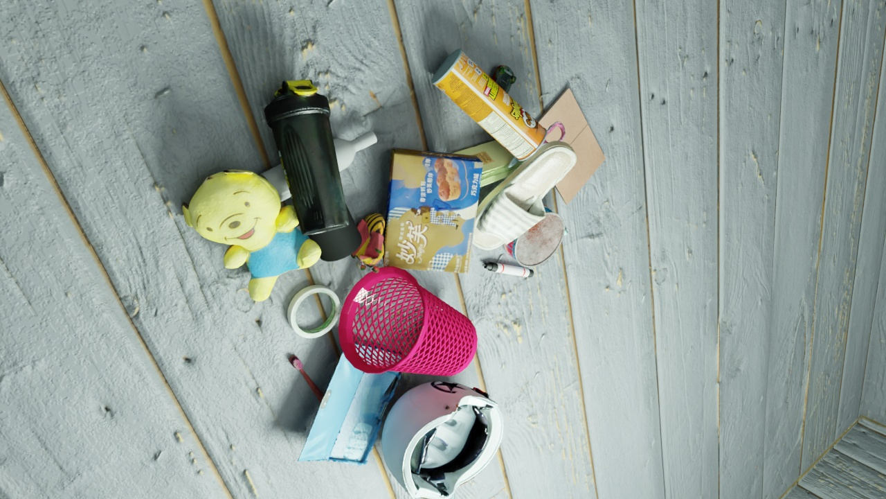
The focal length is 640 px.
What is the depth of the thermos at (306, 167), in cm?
93.6
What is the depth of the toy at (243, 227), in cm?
95.9
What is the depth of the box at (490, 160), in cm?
121.5
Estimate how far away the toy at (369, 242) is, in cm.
109.9
